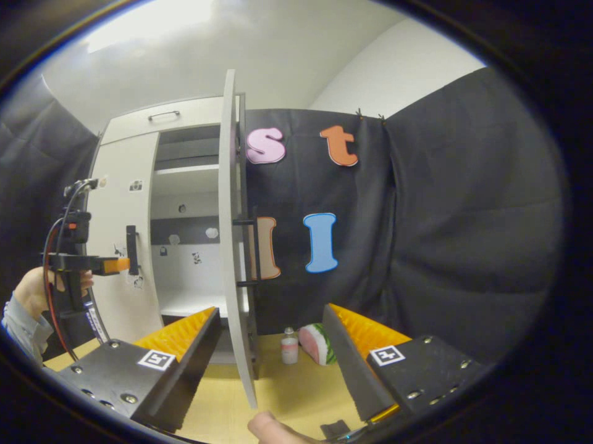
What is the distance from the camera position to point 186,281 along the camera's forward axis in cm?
68.0

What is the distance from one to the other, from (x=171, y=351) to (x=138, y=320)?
1.688 feet

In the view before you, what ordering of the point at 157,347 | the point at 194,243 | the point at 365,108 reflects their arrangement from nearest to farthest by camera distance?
1. the point at 157,347
2. the point at 194,243
3. the point at 365,108

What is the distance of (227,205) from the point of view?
0.234m

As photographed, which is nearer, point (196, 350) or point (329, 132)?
point (196, 350)

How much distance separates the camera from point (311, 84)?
5.671ft

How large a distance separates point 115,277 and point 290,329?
0.621 m

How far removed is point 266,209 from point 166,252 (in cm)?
48.6

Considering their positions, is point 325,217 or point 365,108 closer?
point 325,217

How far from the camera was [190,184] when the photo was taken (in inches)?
23.48

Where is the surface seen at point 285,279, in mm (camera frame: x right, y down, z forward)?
(-45, 300, 870)

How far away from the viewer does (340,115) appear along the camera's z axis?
3.193 feet

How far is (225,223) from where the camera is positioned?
0.762 feet

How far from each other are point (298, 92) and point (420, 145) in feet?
5.901

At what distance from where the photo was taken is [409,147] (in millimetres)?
829

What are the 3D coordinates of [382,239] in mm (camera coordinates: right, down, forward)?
(438, 97, 939)

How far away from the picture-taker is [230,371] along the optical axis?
48.5cm

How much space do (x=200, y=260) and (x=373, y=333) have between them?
0.756 m

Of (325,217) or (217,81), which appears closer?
(325,217)

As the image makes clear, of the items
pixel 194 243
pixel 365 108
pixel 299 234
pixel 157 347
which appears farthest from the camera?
pixel 365 108

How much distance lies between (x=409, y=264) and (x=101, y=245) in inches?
47.80

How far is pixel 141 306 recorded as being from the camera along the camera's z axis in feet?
1.192

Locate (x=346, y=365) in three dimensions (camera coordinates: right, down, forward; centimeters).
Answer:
(3.2, 9.0, 8.0)
